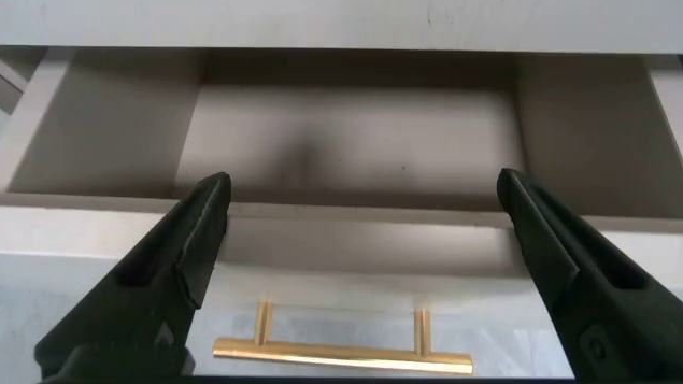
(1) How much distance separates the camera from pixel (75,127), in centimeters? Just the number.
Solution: 22.2
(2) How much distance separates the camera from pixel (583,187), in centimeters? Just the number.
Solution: 24.8
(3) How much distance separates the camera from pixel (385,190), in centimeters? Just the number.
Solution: 35.7
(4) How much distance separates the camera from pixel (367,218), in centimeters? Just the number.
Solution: 15.5
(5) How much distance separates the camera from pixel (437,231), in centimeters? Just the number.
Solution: 15.1
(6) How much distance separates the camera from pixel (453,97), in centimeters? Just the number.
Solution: 38.7
